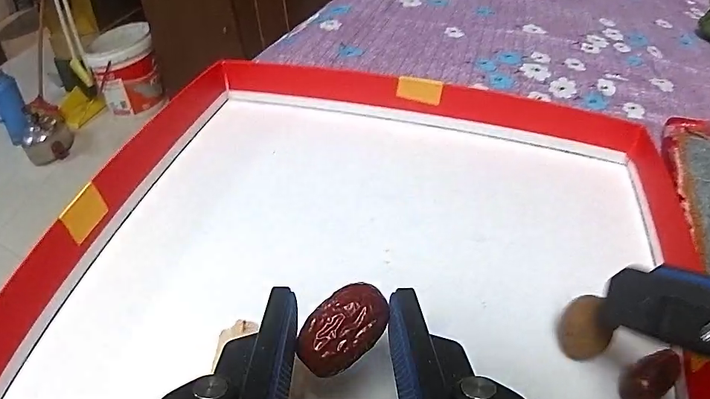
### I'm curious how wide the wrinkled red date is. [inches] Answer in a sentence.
In reality, the wrinkled red date is 0.7 inches wide.

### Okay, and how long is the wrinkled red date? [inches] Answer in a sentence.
From one end to the other, the wrinkled red date is roughly 1.1 inches.

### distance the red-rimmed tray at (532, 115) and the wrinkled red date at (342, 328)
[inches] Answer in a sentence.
Going straight from the red-rimmed tray to the wrinkled red date covers 7.2 inches.

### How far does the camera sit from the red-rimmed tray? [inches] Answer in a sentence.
The red-rimmed tray appears at a camera distance of 9.4 inches.

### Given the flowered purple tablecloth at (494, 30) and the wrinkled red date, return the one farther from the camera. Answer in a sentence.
Between the flowered purple tablecloth and the wrinkled red date, the object deeper in the scene is the flowered purple tablecloth.

